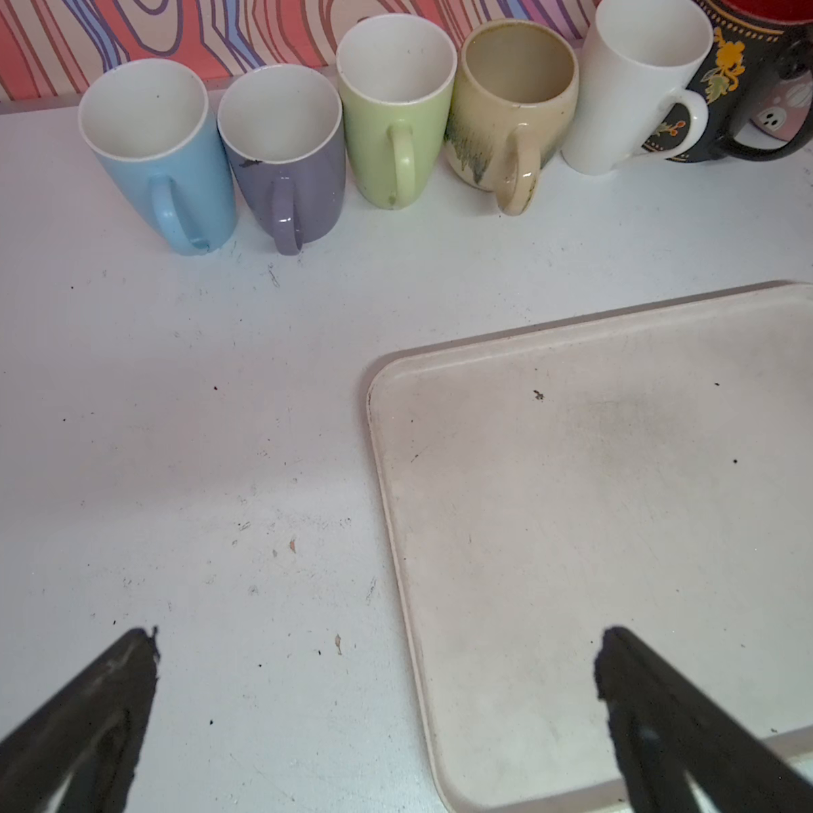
- the purple mug near column 280, row 108 lateral offset from jaws: 6.8 cm to the left
- fingertip centering move for the tan mug near column 519, row 72: 11.8 cm to the right, then 14.2 cm up
- the white mug near column 645, row 49 forward offset from the jaw tips along the gripper's pointing direction: 35.6 cm
- Up or down in image to aim the gripper at the purple mug near column 280, row 108: up
- lateral and vertical gripper move to the white mug near column 645, row 49: 21.0 cm to the right, then 15.5 cm up
- the blue mug near column 149, row 128 offset from gripper (L/R): 16.0 cm to the left
- the green mug near column 397, row 60 side relative to gripper (left/right): right
